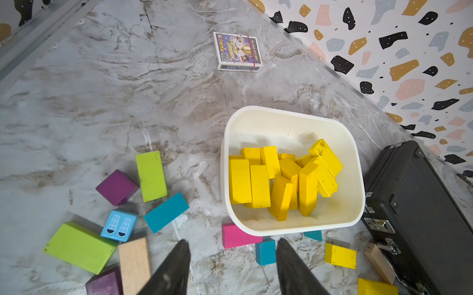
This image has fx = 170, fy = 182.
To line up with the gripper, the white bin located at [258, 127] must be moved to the left in this image.
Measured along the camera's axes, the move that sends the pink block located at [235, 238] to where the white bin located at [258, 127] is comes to 40mm right, 155mm up and 43mm forward.
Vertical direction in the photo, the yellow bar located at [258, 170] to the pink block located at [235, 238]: down.
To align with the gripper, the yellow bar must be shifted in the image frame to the left.
